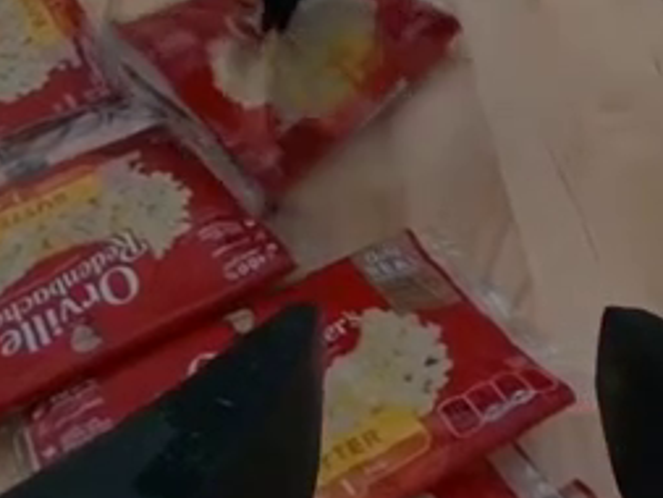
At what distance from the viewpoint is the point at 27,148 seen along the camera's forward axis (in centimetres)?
38.4

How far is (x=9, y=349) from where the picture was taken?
1.015 feet

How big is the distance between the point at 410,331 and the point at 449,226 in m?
0.070

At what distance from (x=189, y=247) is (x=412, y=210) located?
0.314ft

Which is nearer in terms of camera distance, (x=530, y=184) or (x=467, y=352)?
(x=467, y=352)

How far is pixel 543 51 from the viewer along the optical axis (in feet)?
1.389

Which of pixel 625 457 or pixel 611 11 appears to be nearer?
pixel 625 457

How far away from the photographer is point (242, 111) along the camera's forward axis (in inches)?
14.28

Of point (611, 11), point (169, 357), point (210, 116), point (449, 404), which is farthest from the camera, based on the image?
point (611, 11)

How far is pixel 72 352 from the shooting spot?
1.008 feet

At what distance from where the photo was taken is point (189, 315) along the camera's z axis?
12.36 inches

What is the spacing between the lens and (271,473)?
0.078m

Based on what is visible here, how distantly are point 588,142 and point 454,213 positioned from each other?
0.256 feet

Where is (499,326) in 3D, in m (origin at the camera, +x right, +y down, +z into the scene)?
(0.062, 0.028, 0.312)

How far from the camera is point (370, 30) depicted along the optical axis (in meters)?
0.401

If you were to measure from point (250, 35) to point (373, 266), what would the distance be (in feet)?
0.409

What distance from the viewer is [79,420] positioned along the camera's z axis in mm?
293

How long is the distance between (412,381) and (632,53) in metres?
0.234

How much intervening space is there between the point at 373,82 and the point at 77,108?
0.135m

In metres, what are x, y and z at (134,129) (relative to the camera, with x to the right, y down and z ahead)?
(-0.088, -0.054, 0.387)

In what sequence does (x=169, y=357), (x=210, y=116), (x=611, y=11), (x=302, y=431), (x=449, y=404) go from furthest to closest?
(x=611, y=11)
(x=210, y=116)
(x=169, y=357)
(x=449, y=404)
(x=302, y=431)

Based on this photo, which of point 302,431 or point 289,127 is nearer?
point 302,431

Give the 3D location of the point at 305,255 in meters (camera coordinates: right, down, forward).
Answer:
(-0.010, 0.002, 0.350)
